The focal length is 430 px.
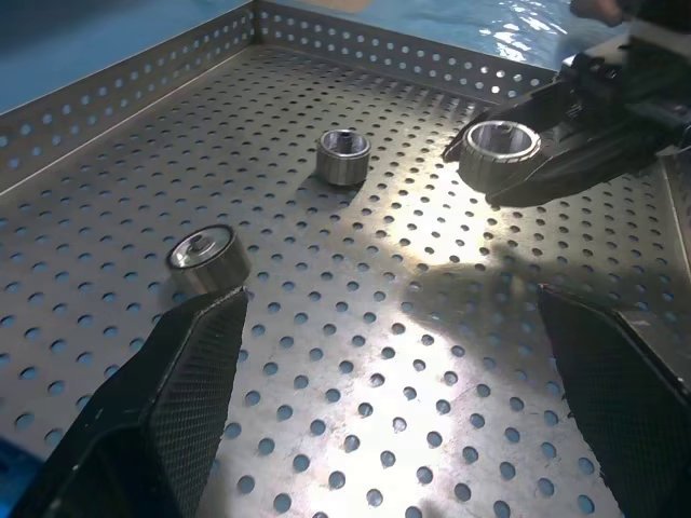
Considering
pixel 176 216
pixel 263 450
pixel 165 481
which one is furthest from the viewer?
pixel 176 216

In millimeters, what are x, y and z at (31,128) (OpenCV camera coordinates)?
(-196, -83, 263)

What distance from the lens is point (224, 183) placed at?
289mm

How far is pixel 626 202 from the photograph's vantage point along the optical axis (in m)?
0.30

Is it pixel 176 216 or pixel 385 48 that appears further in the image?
pixel 385 48

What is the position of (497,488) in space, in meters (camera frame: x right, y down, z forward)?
(0.061, 0.091, 0.166)

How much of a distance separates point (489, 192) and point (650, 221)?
5.95 inches

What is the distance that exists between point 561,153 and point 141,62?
30.4cm

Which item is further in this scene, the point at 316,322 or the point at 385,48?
the point at 385,48

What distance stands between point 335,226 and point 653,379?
0.21 metres

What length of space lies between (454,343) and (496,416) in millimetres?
39

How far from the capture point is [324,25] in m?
0.42

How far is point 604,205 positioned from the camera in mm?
299

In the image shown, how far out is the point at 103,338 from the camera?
20.0cm

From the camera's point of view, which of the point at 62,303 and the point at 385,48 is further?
the point at 385,48

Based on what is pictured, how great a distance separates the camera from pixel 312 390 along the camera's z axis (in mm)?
190

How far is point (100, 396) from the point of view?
0.06 meters

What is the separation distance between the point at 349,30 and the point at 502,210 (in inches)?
10.11

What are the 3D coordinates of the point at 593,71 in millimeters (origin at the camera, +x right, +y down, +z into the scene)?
(131, -100, 219)

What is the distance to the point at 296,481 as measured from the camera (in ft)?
0.54

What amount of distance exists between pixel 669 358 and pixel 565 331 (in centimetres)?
2.5

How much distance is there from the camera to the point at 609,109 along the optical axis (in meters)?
0.21

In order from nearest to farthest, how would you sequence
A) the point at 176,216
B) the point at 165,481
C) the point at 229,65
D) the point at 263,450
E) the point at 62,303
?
the point at 165,481
the point at 263,450
the point at 62,303
the point at 176,216
the point at 229,65
